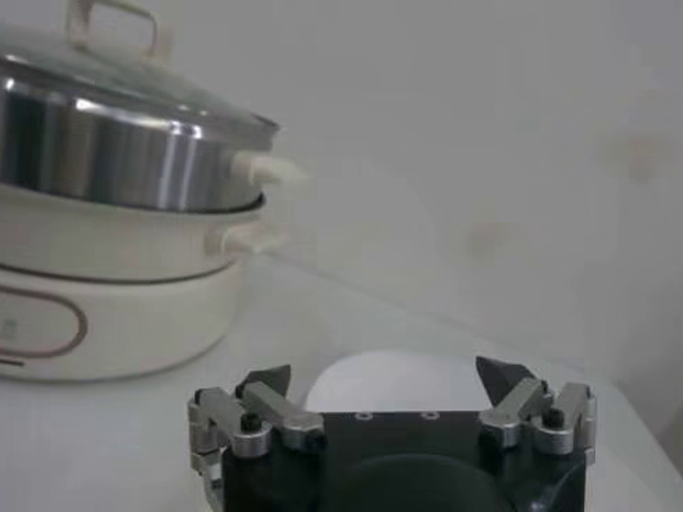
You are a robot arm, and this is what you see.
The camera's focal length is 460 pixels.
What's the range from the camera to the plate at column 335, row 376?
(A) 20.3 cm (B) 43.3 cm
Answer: (B) 43.3 cm
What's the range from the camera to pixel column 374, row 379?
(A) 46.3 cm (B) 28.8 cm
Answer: (A) 46.3 cm
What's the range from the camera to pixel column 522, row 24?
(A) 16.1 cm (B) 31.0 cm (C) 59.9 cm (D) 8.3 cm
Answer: (C) 59.9 cm
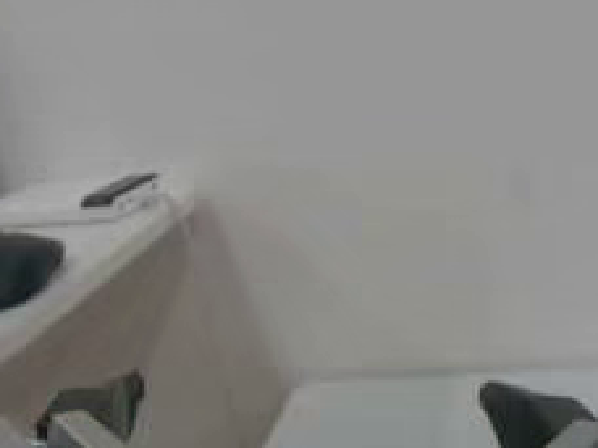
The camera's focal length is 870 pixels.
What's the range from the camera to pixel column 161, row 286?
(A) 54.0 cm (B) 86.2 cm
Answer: (B) 86.2 cm
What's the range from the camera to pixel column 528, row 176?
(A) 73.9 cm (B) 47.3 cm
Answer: (A) 73.9 cm
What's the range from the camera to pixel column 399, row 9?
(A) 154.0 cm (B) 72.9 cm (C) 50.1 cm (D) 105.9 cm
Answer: (B) 72.9 cm
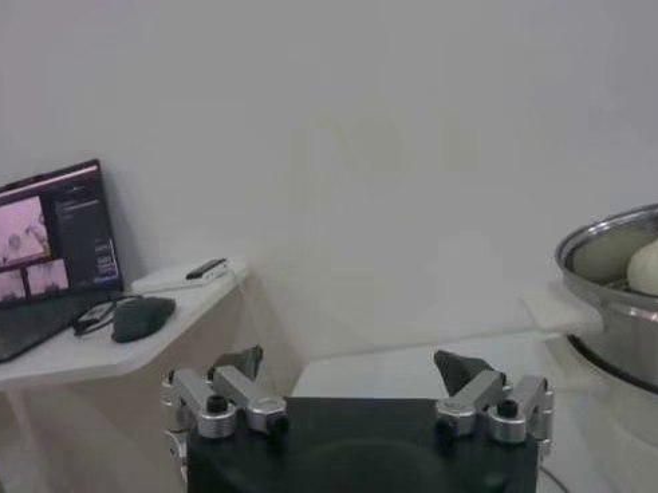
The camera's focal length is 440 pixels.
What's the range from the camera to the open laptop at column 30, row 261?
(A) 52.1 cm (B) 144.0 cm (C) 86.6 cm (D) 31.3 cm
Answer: (C) 86.6 cm
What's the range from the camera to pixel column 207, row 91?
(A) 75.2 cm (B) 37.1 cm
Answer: (A) 75.2 cm
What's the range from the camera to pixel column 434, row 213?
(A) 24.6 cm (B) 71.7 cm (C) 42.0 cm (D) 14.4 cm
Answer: (B) 71.7 cm
